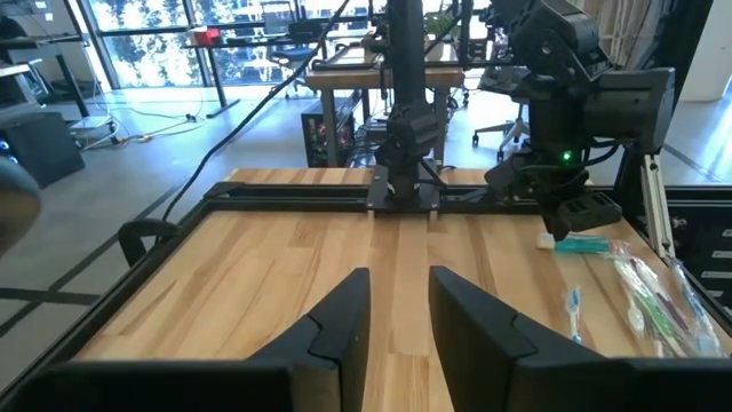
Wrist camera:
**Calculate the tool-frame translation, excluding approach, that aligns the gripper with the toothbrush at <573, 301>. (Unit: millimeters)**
right: 237 millimeters / down: 201 millimeters

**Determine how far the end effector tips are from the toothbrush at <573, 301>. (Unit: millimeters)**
422 millimeters

